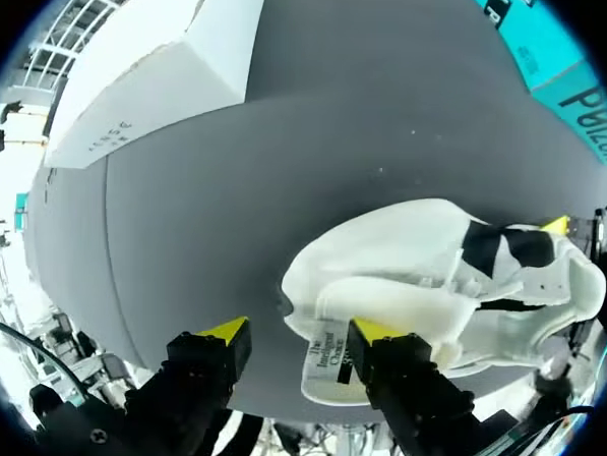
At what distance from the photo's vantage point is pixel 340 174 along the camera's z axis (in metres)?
0.163

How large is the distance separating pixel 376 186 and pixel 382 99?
7.9cm

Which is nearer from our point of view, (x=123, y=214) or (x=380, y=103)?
(x=380, y=103)

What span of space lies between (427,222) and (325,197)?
80 mm

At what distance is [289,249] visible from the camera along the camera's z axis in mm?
175

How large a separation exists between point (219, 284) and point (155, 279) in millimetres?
98

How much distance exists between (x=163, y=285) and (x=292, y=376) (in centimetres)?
17.8

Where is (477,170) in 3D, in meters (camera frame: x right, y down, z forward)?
(0.154, -0.054, 0.140)

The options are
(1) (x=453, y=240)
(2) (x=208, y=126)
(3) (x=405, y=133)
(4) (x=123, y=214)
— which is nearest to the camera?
(1) (x=453, y=240)

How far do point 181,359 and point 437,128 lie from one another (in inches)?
9.17

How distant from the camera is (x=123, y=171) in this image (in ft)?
0.677

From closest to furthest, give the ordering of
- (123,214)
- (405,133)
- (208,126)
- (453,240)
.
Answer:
(453,240), (405,133), (208,126), (123,214)

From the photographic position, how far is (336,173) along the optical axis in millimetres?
163

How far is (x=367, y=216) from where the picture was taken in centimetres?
14.7

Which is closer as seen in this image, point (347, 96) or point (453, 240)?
point (453, 240)

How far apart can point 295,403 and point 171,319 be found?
18.2 cm

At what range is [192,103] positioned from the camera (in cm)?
15.6

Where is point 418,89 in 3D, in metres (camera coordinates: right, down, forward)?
(0.102, -0.126, 0.142)

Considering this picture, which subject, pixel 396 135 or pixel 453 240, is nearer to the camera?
pixel 453 240

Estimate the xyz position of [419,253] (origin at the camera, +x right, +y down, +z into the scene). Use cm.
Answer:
(7.9, 1.7, 13.1)

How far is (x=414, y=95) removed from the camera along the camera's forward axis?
14.4 cm

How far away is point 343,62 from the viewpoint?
0.152 metres

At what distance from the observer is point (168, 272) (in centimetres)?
20.2
